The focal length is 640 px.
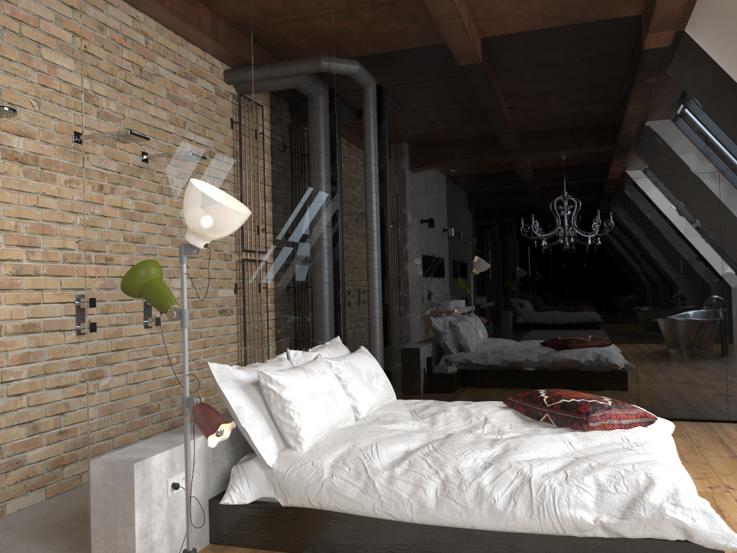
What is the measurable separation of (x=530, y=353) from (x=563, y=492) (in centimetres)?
321

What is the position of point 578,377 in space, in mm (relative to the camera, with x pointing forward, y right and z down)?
(5450, 1791, 863)

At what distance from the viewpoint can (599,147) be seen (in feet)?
17.8

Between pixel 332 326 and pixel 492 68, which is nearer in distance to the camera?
pixel 332 326

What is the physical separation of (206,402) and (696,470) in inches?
114

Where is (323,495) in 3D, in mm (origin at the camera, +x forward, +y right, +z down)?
(2694, -190, 925)

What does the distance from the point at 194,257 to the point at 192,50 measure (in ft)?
3.46

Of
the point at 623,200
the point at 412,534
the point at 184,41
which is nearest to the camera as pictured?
the point at 412,534

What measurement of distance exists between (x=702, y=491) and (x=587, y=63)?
3598 mm

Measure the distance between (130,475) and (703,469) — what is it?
326 centimetres

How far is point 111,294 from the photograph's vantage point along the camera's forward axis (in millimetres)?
2636

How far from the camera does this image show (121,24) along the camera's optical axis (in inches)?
108

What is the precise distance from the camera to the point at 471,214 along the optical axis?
18.9 feet

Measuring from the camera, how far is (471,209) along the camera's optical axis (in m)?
5.75

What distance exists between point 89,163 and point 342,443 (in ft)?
5.31

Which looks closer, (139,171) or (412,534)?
(412,534)

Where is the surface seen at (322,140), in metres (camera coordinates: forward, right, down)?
(4.91, -0.35, -1.05)

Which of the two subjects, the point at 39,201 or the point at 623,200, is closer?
the point at 39,201

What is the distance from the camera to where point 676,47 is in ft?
17.2

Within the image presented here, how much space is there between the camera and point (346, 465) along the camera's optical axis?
2774mm

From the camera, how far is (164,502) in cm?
259

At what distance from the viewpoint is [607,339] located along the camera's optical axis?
5.38 meters

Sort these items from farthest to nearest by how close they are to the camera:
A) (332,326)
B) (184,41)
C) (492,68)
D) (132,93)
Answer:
(492,68) > (332,326) > (184,41) > (132,93)
